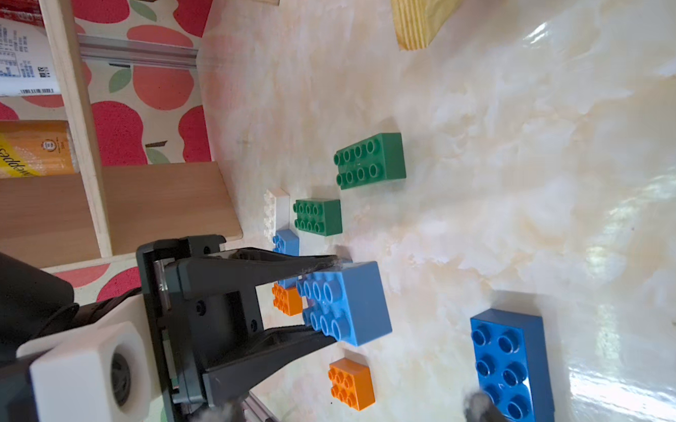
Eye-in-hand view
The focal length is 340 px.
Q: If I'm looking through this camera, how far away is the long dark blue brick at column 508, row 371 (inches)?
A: 6.6 inches
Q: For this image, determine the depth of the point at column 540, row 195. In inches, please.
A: 6.7 inches
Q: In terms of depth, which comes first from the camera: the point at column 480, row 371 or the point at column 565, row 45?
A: the point at column 565, row 45
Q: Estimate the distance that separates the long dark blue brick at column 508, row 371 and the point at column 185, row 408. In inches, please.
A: 6.5 inches
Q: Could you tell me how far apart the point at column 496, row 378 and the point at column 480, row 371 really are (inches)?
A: 0.3 inches
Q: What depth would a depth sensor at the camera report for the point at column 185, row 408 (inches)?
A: 6.9 inches
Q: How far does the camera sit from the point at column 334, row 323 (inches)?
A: 6.1 inches
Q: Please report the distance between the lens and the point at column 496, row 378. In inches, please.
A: 7.0 inches
